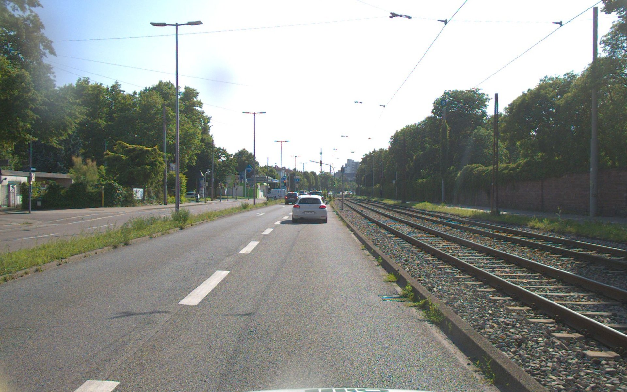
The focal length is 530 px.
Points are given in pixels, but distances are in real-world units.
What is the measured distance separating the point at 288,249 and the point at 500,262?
5494 mm

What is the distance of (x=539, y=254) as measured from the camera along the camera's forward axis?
41.4 ft

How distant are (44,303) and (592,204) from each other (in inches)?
1067

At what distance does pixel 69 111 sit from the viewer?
3239cm

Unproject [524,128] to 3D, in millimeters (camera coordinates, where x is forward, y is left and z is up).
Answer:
(32806, -12834, 3813)

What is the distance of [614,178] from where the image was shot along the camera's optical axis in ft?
87.1

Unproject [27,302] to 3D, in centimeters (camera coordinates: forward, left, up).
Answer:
(709, 392, -141)

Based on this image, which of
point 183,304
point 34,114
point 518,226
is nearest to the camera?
point 183,304

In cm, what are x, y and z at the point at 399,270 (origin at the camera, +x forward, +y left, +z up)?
(987, -152, -138)

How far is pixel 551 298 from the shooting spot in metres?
7.49

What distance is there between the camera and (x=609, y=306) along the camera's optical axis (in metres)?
7.02

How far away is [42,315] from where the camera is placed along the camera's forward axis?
6387 mm

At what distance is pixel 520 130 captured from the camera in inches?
1348

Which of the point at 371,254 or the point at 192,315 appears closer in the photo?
the point at 192,315

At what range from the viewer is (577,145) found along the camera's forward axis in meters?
29.6

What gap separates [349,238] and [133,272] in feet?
30.0

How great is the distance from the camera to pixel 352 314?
6.77 meters

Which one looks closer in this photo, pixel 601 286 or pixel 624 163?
pixel 601 286

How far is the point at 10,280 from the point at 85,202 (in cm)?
4210

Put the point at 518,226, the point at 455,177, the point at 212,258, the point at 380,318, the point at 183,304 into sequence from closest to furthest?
the point at 380,318 < the point at 183,304 < the point at 212,258 < the point at 518,226 < the point at 455,177

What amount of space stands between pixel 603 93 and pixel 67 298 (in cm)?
2534

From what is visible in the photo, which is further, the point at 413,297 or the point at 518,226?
the point at 518,226

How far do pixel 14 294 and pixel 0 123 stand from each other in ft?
75.7
